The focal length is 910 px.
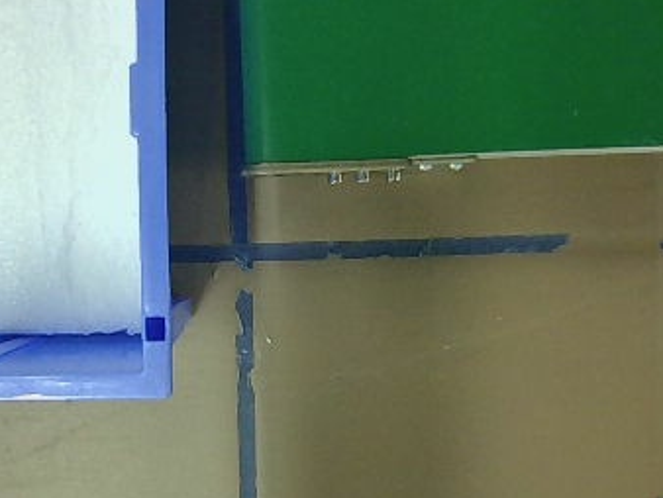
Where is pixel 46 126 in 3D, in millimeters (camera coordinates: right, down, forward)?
(-148, -64, 465)

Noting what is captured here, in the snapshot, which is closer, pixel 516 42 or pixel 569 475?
pixel 516 42

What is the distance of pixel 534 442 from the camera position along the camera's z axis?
526 mm

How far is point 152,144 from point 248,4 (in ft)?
0.349

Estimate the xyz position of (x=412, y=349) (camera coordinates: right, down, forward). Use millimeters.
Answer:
(46, 57, 519)

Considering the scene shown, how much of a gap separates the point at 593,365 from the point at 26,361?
315 millimetres

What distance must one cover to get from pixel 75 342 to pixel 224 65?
17.4cm

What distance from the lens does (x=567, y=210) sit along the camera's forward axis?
52.6 cm

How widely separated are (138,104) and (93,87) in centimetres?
10.5

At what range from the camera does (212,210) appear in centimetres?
50.7

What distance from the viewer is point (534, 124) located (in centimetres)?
45.2

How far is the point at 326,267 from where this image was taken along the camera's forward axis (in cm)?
51.4

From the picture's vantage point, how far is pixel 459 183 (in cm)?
52.1

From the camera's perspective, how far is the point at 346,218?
51.5 centimetres

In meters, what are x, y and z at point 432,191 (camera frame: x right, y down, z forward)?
(0.056, -0.032, 0.519)

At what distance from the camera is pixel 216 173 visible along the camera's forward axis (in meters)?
0.507

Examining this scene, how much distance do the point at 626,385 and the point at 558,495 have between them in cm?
7.4

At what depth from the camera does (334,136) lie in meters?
0.442

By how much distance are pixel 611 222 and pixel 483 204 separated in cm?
7.2

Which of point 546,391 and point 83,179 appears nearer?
point 83,179
